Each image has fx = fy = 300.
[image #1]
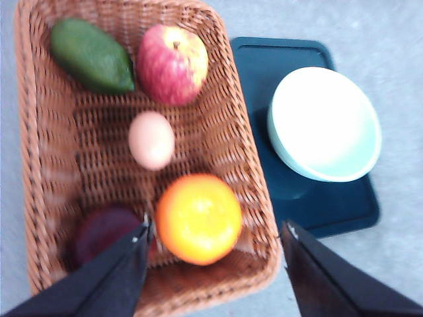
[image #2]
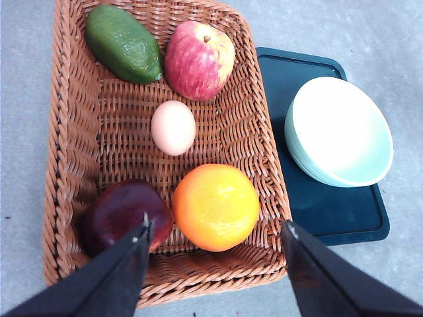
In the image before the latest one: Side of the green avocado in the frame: left.
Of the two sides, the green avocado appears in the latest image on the left.
